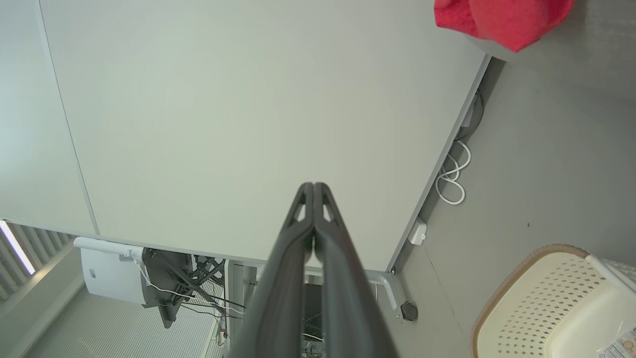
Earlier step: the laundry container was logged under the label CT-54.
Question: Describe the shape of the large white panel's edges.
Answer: Straight

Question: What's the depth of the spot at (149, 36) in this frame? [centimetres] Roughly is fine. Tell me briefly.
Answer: In this image, the depth of the spot at (149, 36) is roughly 60 centimeters.

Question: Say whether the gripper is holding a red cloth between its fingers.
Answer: No, the gripper's fingers are closed with nothing visible between them.

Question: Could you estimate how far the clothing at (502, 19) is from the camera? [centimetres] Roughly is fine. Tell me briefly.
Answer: The clothing at (502, 19) appears at a camera distance of 17 centimeters.

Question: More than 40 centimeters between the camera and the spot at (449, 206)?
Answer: Yes

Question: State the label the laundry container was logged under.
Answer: CT-54

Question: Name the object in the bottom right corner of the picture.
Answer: It is a cream-coloured plastic basket with small holes in it.

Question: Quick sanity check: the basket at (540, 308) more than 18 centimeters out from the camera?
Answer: Yes

